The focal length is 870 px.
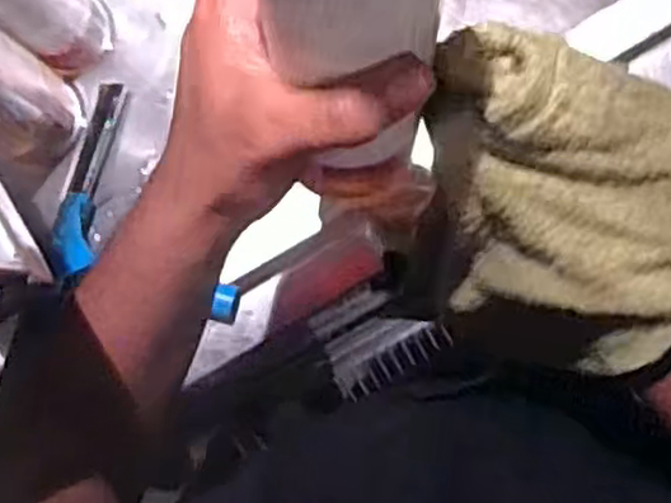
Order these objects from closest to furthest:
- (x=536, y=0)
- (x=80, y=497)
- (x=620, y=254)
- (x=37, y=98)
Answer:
(x=620, y=254) < (x=80, y=497) < (x=37, y=98) < (x=536, y=0)

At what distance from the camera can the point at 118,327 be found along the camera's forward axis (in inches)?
14.15

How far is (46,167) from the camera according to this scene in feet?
2.214

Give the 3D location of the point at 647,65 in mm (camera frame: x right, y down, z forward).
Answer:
(221, -132, 621)

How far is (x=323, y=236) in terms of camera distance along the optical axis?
64.2 cm

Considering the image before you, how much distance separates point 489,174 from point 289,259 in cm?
31.0

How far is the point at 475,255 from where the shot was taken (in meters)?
0.395

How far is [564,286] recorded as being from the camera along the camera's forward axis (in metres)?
0.353

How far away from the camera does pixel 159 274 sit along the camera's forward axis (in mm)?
348

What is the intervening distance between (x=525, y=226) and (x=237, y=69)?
12.9 cm

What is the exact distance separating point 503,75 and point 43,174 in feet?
1.482

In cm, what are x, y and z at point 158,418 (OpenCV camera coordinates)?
(-8.2, 7.7, 40.0)

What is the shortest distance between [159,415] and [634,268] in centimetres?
21.8

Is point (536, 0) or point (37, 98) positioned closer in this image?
point (37, 98)

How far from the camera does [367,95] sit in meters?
0.292

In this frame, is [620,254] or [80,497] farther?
[80,497]

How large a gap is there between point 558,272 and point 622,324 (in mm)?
42

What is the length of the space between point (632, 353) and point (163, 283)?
7.79 inches

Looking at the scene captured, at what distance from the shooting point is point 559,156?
1.077 feet

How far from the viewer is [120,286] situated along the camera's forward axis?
1.164 feet

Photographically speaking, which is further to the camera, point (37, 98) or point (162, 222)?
point (37, 98)

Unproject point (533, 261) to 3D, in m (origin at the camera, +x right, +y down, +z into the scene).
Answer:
(0.082, 0.004, 0.362)

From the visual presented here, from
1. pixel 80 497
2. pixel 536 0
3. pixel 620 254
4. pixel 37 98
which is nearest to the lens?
pixel 620 254
